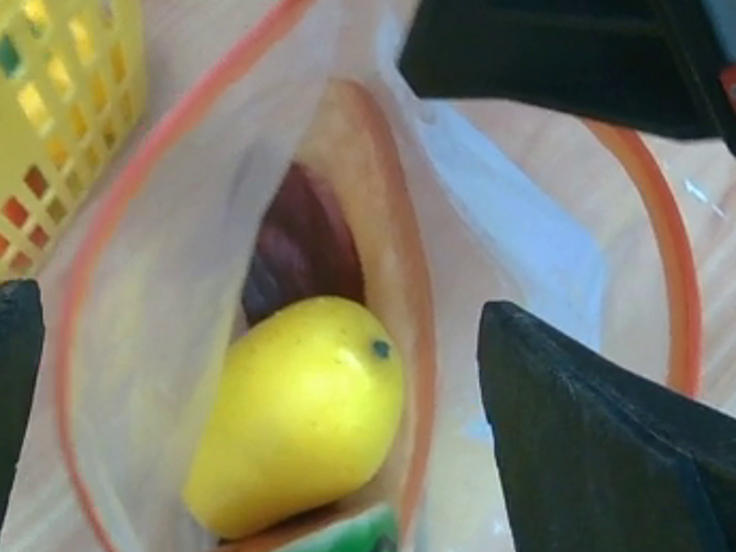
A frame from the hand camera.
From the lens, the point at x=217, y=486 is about 30.1 centimeters away.
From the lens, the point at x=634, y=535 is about 9.2 centimeters away.
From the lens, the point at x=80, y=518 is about 38.4 centimeters away.
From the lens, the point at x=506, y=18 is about 16.2 centimeters away.
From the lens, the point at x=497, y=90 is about 18.3 centimeters away.
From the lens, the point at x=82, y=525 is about 38.4 centimeters away.
